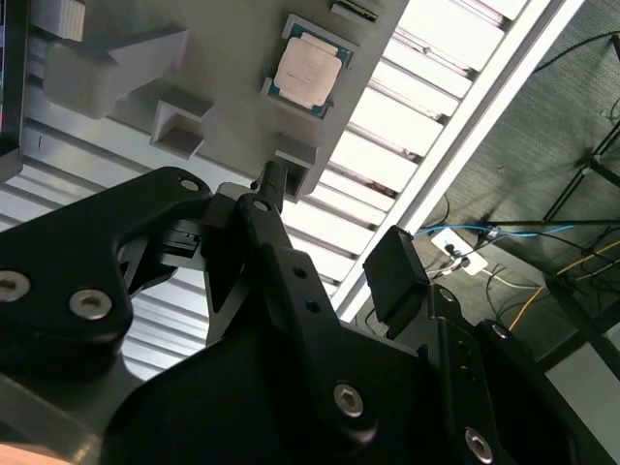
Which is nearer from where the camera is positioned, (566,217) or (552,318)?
(566,217)

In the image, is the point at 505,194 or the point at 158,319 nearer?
the point at 158,319

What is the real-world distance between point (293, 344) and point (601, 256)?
1654 mm

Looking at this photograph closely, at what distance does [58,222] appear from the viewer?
73 mm

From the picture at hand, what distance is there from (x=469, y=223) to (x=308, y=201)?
1.09 m

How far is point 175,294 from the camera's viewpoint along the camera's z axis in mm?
439

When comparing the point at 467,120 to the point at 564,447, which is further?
the point at 467,120

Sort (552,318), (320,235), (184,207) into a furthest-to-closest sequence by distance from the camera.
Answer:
(552,318) > (320,235) > (184,207)

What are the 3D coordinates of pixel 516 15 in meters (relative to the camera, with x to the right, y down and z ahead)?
(0.154, -0.159, 0.281)

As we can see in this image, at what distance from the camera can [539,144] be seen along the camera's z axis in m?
1.16

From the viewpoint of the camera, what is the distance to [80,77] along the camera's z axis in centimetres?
17.7

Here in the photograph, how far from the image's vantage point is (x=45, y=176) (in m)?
0.37

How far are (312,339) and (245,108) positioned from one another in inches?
11.07

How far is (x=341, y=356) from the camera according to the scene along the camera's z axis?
0.07 m

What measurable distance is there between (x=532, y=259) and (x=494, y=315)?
299 millimetres

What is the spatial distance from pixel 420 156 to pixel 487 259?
3.833 feet

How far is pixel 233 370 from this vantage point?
0.219ft

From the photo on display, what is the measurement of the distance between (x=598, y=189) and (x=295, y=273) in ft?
4.82

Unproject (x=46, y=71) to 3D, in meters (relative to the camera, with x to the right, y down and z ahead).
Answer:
(-0.122, -0.074, 0.176)

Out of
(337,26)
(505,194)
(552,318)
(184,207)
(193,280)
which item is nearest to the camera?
(184,207)

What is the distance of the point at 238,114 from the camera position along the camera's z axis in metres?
0.32

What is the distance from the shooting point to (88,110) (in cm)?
18.6

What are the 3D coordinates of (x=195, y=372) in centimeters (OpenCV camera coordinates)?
(-1.9, 2.3, 6.3)
